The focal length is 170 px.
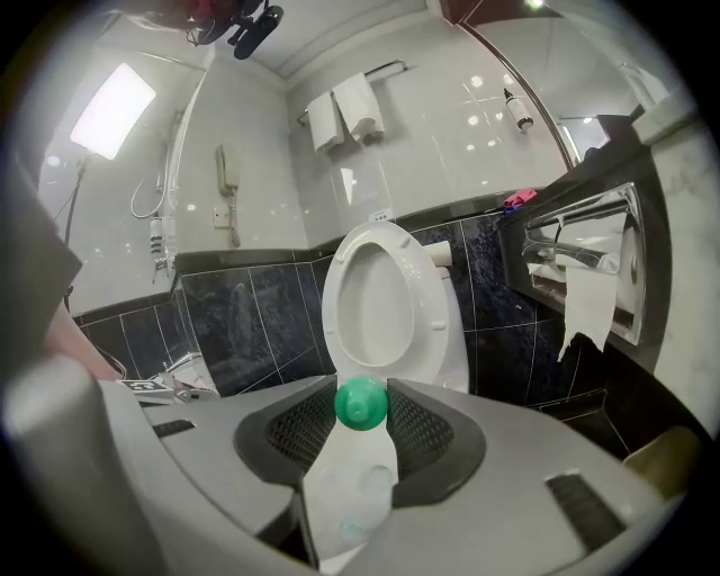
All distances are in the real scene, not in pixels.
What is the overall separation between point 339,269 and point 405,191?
396mm

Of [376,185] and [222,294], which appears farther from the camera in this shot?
[376,185]

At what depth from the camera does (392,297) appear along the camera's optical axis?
1.440 ft

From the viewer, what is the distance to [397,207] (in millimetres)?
602

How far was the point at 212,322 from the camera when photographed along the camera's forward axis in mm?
409

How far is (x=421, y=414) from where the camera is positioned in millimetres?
67

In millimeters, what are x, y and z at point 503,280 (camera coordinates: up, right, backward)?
(34, 481, -480)

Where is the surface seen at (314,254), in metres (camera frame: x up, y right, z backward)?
(0.179, -0.239, -0.820)

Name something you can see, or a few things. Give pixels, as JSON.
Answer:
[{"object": "toilet cleaner bottle", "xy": [349, 489]}]

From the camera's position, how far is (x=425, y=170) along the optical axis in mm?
525

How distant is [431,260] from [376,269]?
0.509 ft

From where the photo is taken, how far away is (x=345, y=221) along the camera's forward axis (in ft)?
2.323

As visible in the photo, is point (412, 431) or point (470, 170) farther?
point (470, 170)

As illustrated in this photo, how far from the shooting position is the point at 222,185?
0.431 m

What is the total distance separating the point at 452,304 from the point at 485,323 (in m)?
0.188

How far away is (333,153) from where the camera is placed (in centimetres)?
66.4

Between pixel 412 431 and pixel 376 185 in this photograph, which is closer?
pixel 412 431

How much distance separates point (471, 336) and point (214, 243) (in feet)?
3.132
